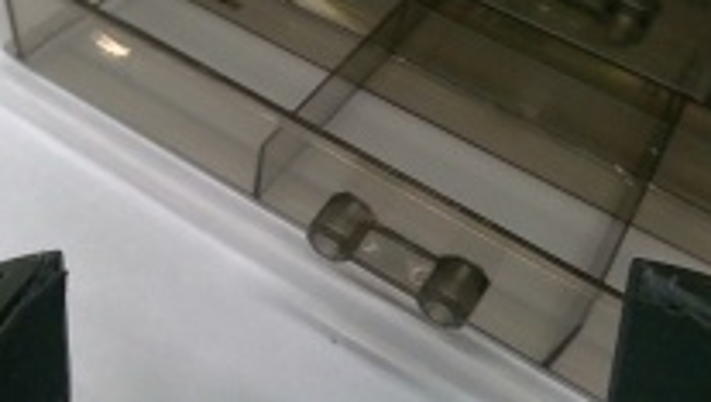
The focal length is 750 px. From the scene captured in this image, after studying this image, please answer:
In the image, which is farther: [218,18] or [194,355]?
[218,18]

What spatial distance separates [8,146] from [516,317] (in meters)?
0.120

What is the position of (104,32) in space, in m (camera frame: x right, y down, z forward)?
(-0.055, -0.037, 0.160)

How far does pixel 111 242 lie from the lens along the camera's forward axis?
15.7 cm

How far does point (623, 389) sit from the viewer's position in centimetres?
9.6

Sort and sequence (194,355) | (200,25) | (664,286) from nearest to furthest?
(664,286), (194,355), (200,25)

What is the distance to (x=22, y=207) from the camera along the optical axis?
0.158 meters

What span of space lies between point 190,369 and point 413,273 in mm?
48

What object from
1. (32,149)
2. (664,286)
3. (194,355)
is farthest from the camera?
(32,149)

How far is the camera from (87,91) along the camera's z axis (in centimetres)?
17.6

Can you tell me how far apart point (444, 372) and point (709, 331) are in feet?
0.249

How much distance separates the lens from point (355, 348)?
0.500 ft

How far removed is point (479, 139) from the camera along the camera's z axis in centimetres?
19.7

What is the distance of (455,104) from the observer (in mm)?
204

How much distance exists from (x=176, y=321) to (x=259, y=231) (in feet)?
0.096

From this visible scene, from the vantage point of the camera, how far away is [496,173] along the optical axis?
0.630 ft

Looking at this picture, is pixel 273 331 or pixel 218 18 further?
pixel 218 18

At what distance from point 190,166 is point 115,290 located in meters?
0.038

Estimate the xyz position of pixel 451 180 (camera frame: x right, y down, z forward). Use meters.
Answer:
(0.023, -0.005, 0.187)

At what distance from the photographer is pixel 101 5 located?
202 mm

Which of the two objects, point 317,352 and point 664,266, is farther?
point 317,352

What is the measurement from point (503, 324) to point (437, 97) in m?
0.073

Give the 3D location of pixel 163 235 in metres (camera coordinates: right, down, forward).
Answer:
(-0.042, 0.008, 0.160)
